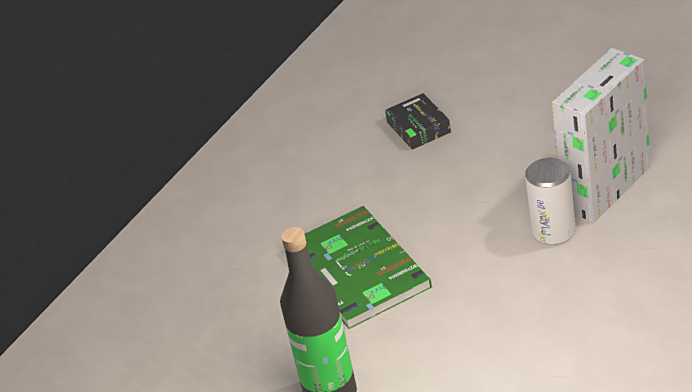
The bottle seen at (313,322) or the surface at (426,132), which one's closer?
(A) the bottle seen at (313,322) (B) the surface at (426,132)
A
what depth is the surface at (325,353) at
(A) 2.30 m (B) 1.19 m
A
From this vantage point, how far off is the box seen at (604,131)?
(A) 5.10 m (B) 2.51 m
B
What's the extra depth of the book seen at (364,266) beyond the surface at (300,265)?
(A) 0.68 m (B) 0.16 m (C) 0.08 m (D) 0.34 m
D
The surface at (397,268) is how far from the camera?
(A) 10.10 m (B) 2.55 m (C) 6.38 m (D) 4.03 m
B
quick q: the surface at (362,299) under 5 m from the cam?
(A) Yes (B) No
A
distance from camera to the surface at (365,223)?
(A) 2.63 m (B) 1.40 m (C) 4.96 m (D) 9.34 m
A
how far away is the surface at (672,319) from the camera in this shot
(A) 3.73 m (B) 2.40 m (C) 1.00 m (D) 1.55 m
B
